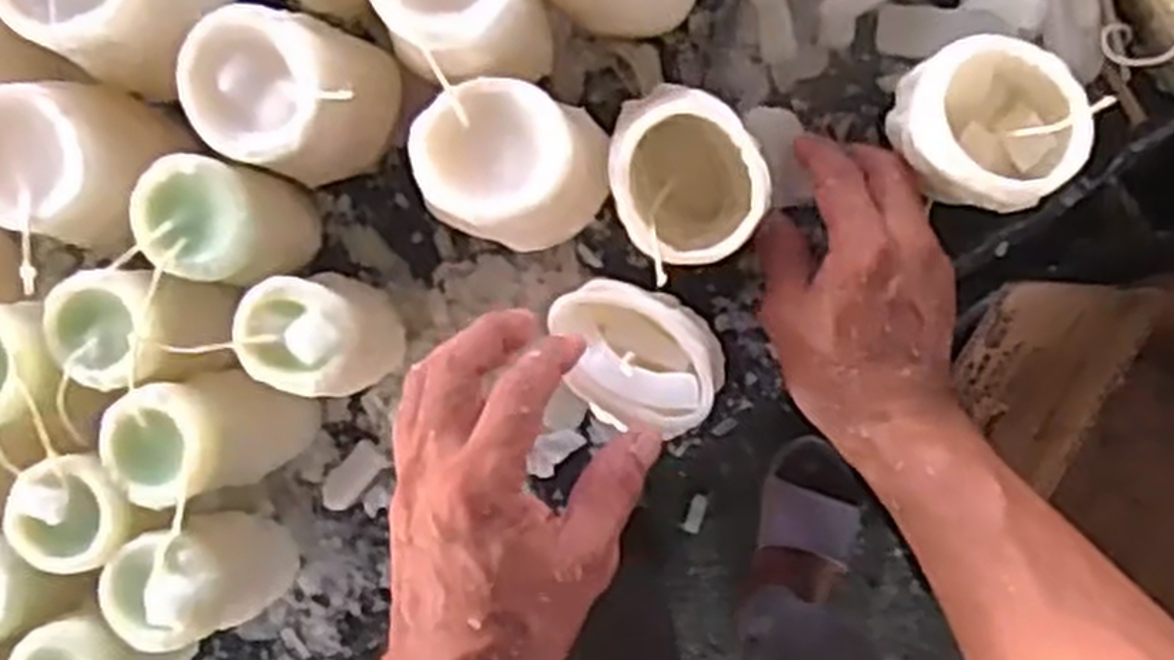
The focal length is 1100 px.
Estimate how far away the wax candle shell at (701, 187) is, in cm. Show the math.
Endpoints: (691, 88), (691, 267)
Real span: about 8.1 cm
Span in pixels = 267 - 88 = 179 px
Distance = focal length * real span / span in pixels = 1100 * 8.1 / 179 = 49.8 cm
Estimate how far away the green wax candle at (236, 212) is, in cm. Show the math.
Endpoints: (130, 195), (318, 252)
Real span: about 8.9 cm
Span in pixels = sqrt((318 - 130)^2 + (252 - 195)^2) = 196 px
Distance = focal length * real span / span in pixels = 1100 * 8.9 / 196 = 49.9 cm
